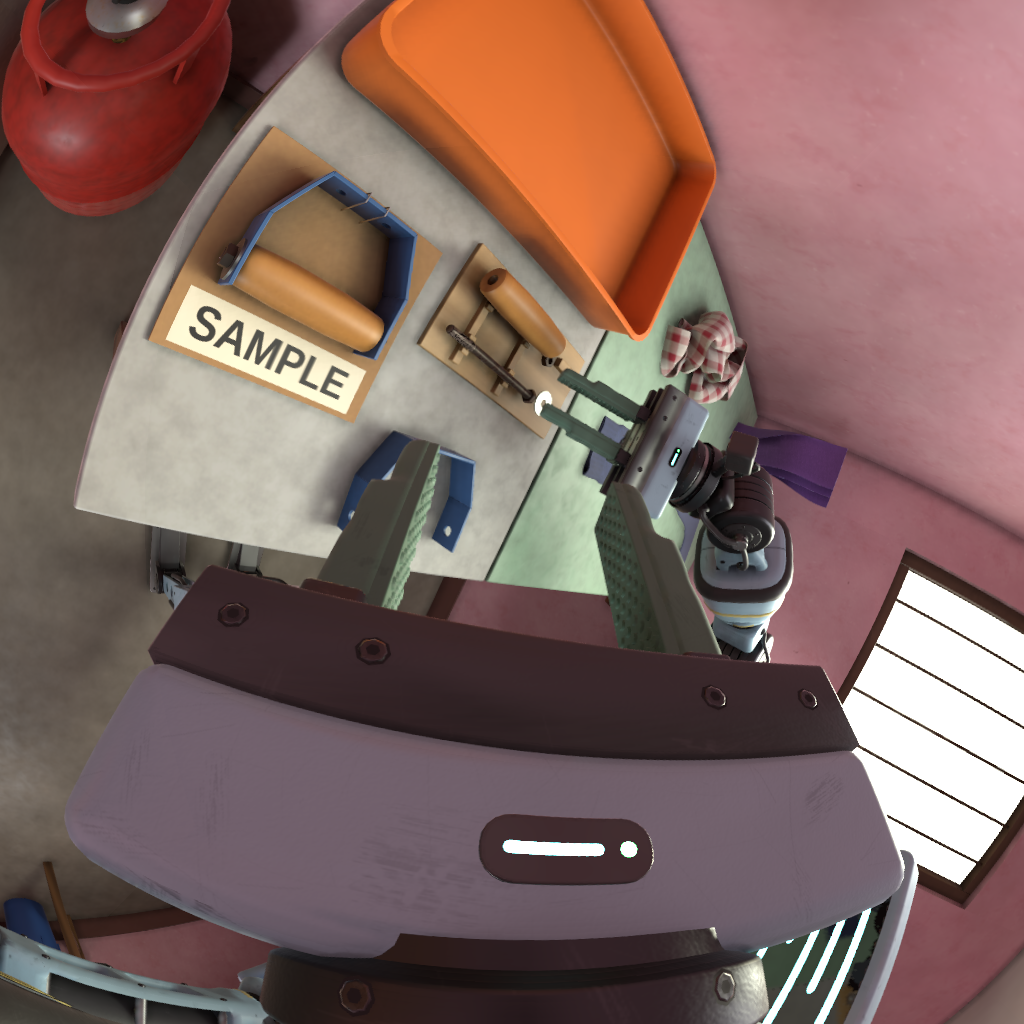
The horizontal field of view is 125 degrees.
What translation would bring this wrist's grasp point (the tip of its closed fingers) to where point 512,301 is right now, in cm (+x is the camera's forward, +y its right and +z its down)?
(18.5, -0.3, -15.6)

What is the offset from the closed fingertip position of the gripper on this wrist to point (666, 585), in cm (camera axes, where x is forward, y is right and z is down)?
(-4.6, 3.4, 2.5)

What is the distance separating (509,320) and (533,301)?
0.025 metres

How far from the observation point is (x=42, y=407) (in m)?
0.584

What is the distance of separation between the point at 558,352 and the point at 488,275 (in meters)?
0.102

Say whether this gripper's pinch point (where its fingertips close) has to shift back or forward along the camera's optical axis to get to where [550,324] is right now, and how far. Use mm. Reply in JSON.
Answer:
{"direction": "forward", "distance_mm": 225}

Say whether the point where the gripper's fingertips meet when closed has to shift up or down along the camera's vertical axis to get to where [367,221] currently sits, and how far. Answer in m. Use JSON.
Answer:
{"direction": "up", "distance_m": 0.184}

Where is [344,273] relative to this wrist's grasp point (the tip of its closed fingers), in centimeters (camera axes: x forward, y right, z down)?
(11.3, -11.3, -14.8)

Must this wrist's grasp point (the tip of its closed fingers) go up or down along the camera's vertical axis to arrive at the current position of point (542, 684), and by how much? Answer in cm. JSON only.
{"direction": "down", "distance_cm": 3.1}

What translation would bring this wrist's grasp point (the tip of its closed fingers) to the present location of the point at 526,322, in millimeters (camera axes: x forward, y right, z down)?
(208, 9, -147)

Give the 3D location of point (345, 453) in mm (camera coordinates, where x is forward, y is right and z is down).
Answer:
(332, -124, -44)

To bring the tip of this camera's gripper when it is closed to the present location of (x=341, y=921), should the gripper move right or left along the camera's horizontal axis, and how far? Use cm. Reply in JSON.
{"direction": "left", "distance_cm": 1.8}

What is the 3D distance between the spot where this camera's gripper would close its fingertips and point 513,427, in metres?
0.318

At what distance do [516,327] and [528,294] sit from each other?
3.1 centimetres

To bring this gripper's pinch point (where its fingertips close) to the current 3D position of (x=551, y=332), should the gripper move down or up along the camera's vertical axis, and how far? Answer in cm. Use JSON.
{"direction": "up", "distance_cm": 14.7}

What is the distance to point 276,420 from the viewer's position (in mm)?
280

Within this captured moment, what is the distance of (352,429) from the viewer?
0.328 meters

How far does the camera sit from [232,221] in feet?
0.646

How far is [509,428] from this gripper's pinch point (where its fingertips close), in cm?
31.4

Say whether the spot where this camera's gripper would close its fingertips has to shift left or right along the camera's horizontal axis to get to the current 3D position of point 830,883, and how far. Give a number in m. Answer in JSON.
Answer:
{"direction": "right", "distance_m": 0.037}
